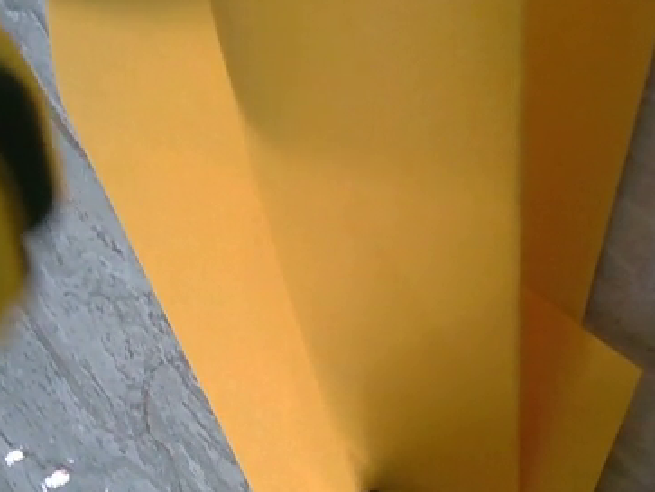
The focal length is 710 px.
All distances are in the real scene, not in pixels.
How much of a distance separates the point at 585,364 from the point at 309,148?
1.49 inches

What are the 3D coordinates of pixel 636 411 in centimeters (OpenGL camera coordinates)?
(2.9, -1.6, -6.4)

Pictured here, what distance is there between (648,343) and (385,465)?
0.131ft

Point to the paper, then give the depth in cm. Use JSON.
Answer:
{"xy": [370, 155], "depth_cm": 7.5}

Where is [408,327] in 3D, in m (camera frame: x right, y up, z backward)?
(0.009, -0.009, -0.079)

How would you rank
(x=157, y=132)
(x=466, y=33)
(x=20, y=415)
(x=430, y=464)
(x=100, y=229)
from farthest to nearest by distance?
(x=20, y=415), (x=100, y=229), (x=157, y=132), (x=430, y=464), (x=466, y=33)

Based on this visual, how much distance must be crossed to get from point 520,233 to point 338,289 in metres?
0.026

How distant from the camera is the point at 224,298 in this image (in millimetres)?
104

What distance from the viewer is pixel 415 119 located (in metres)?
0.069

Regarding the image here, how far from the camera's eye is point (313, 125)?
79mm

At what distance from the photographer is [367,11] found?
0.228 feet

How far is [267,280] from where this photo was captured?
0.311 feet

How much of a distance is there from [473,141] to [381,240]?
0.055 feet

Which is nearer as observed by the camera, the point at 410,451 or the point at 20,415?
the point at 410,451

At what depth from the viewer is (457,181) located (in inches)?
2.69

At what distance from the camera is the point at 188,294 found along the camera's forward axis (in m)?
0.110

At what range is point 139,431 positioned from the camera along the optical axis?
0.457 ft

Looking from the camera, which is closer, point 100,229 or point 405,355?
point 405,355
